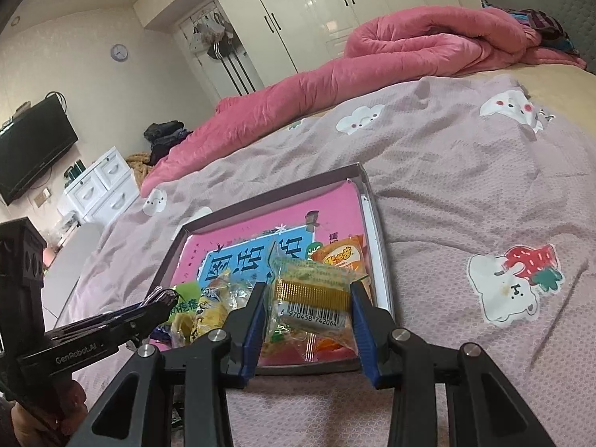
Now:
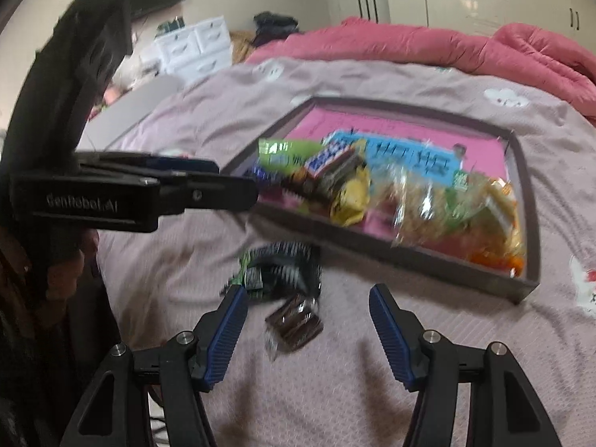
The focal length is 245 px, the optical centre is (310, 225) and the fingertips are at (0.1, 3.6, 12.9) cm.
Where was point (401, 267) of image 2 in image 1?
[268, 376]
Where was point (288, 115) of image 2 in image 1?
[169, 254]
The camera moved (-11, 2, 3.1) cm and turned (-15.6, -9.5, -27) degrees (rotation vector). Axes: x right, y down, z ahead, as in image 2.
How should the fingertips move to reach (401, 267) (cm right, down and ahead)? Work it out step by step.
Match in image 1: (268, 376)
Lens distortion: too large to triangulate
Depth: about 16.7 cm
Right of the camera: about 6.6 cm
Down from the camera: about 3.1 cm
Offset = (right, down, depth) - fingertips = (6.6, 3.1, 16.7) - (0.1, 3.6, 12.9) = (6.5, -0.5, 3.8) cm
Between the fingers? no
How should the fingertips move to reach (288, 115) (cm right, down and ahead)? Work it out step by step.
Match in image 1: (169, 254)
Lens distortion: too large to triangulate
Depth: about 31.1 cm
Right of the camera: about -2.9 cm
Down from the camera: about -15.0 cm
Offset = (right, down, depth) - fingertips = (-2.9, -15.0, 31.1) - (0.1, 3.6, 12.9) = (-3.0, -18.6, 18.2) cm
Between the fingers? no
